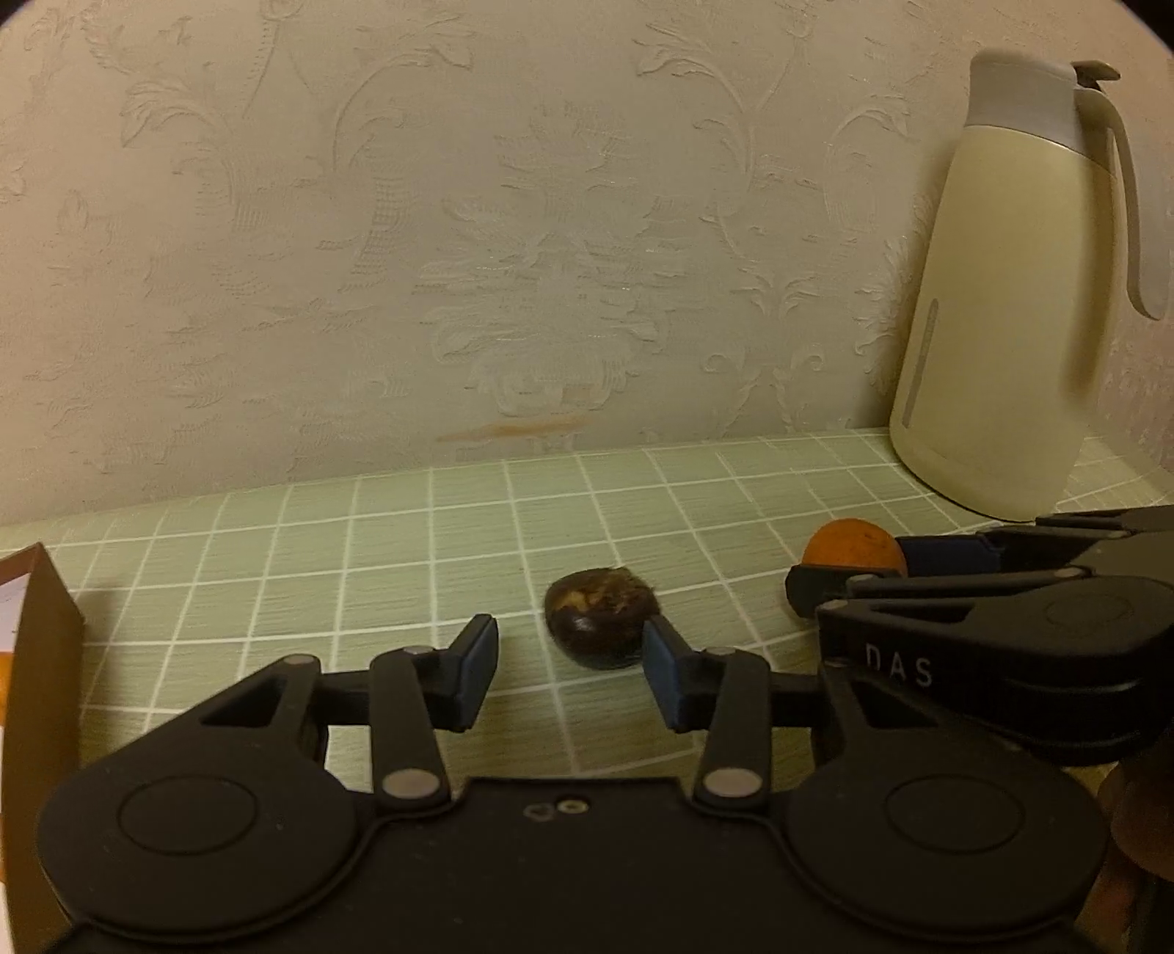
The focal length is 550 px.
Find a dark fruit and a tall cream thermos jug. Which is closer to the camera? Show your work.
Dark fruit: pixel (596, 610), depth ≈ 17.2 cm
Tall cream thermos jug: pixel (1000, 372), depth ≈ 21.5 cm
Depths: 17.2 < 21.5
Closer to the camera: dark fruit
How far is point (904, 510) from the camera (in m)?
0.259
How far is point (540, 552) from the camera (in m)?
0.228
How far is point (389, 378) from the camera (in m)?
0.275
